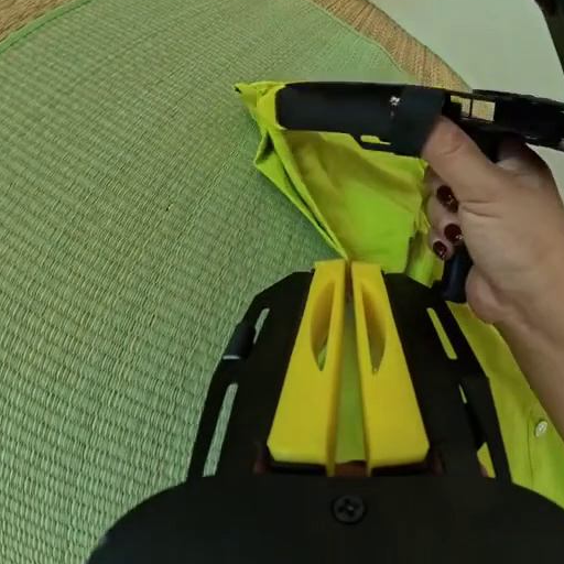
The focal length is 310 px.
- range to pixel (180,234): 20 centimeters.
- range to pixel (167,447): 16 centimeters.
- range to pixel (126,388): 16 centimeters.
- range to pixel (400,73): 43 centimeters.
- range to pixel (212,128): 24 centimeters.
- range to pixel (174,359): 17 centimeters.
